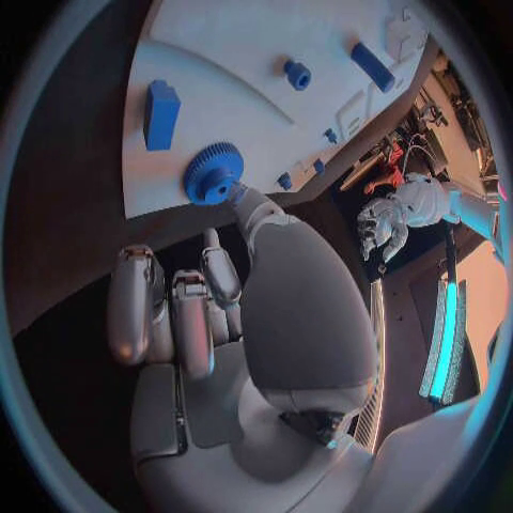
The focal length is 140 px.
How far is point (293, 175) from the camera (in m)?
0.266
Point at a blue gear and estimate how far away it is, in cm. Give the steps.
Position in the image: (213, 172)
Endpoints: (192, 202), (233, 145)
Span in pixels = sqrt((233 - 192)**2 + (202 - 145)**2) = 70 px
Real span ~ 5.6 cm
Depth = focal length * real span / span in pixels = 140 * 5.6 / 70 = 11.2 cm
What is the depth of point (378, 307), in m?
1.676
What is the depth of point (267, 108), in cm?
9.6
